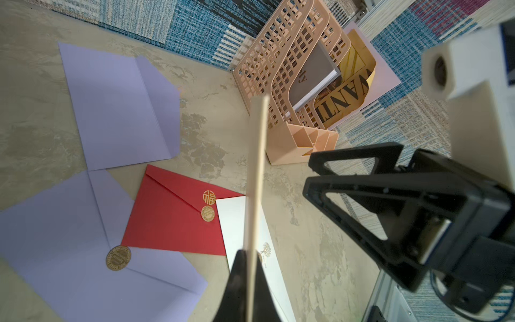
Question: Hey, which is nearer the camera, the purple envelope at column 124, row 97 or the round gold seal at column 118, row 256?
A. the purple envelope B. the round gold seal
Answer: B

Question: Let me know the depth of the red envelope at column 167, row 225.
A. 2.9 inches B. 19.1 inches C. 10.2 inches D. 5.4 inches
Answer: C

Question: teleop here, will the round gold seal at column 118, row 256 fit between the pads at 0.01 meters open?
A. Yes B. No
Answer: B

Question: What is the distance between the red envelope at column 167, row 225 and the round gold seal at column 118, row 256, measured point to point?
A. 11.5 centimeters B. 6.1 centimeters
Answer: B

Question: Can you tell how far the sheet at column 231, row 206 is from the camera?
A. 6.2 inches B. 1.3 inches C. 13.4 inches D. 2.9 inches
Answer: C

